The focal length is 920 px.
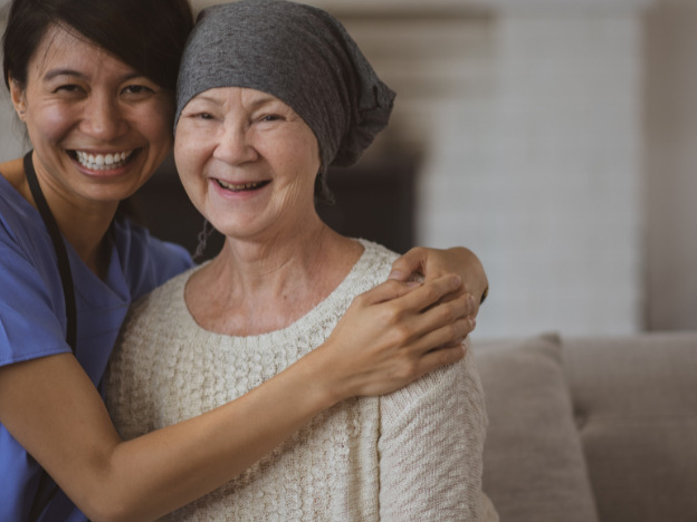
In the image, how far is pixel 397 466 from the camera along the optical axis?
110 cm

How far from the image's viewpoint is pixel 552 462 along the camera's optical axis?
5.04 ft

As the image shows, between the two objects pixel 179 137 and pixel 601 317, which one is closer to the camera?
pixel 179 137

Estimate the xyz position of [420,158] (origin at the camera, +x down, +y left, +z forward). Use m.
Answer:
(-0.45, -0.32, 4.10)

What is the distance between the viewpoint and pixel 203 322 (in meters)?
1.27

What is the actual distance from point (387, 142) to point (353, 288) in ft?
9.65

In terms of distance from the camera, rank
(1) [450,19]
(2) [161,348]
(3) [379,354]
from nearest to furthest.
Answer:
(3) [379,354] < (2) [161,348] < (1) [450,19]

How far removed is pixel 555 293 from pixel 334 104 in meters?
3.02

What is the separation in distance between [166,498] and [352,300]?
1.09 ft

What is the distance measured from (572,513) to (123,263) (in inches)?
32.8

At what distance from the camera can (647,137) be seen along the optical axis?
4.33 meters

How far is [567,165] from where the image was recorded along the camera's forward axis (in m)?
4.02

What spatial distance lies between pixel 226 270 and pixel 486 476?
572 millimetres

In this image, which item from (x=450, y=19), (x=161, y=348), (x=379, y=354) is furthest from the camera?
(x=450, y=19)

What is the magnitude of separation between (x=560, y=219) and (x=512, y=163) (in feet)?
1.05

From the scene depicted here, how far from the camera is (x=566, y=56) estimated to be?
13.1 feet

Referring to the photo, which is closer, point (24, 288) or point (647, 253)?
point (24, 288)

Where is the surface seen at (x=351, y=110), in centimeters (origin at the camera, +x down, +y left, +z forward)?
(-20, 0, 123)

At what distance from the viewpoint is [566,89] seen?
4005 mm

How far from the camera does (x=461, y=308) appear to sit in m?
1.13

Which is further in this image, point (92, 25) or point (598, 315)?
point (598, 315)

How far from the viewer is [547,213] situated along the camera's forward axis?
4031mm

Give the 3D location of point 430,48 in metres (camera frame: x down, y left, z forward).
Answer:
(-0.92, -0.35, 4.00)
